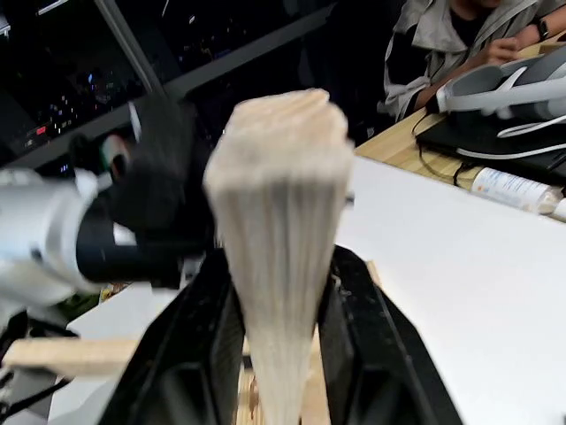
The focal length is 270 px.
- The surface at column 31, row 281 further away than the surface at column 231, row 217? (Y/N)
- Y.
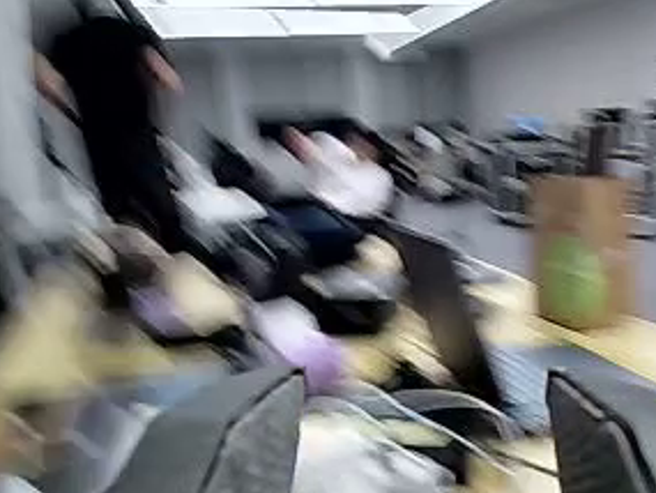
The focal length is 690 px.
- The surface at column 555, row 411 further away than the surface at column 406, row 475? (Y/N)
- N.
